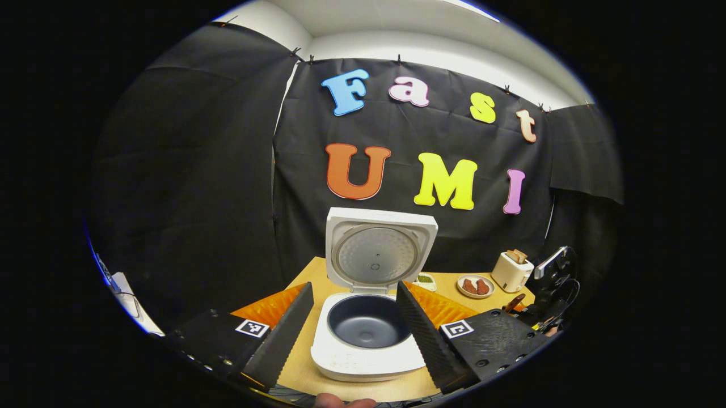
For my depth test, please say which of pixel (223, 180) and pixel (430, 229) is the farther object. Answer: pixel (223, 180)
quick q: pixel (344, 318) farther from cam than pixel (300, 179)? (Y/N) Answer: N
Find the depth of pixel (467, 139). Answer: 0.767 meters
